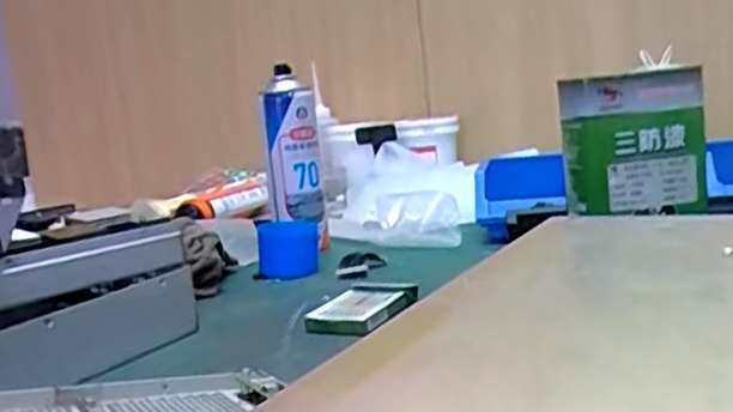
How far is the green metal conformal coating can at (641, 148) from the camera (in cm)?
68.5
